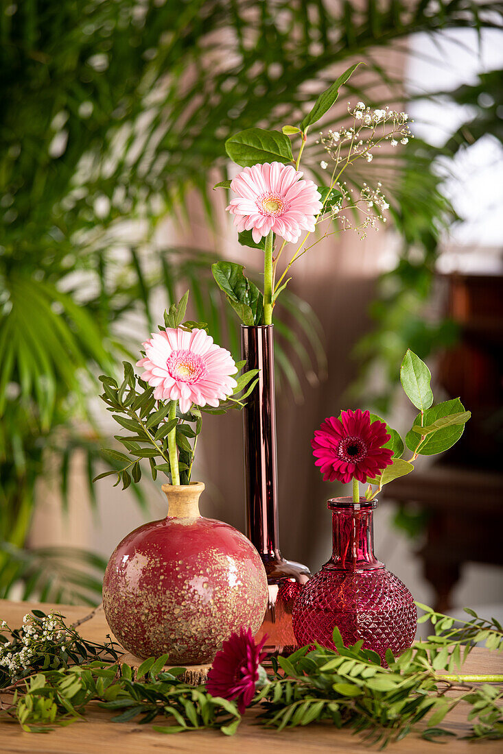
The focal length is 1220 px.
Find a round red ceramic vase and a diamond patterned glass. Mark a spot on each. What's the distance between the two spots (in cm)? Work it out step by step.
Round red ceramic vase: at (182, 583), depth ≈ 97.0 cm
Diamond patterned glass: at (355, 589), depth ≈ 100.6 cm
Gap in the image plane ≈ 14.1 cm
Depth gap = 100.6 − 97.0 = 3.6 cm
Total distance = √(gap in the image plane² + depth gap²) = √(14.1² + 3.6²) = 14.6 cm
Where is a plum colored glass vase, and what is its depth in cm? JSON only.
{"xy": [268, 490], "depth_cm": 108.9}
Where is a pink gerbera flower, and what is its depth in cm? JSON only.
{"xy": [187, 368], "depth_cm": 98.1}
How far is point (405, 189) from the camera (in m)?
1.560
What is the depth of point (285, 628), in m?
1.078
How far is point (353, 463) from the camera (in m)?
1.014
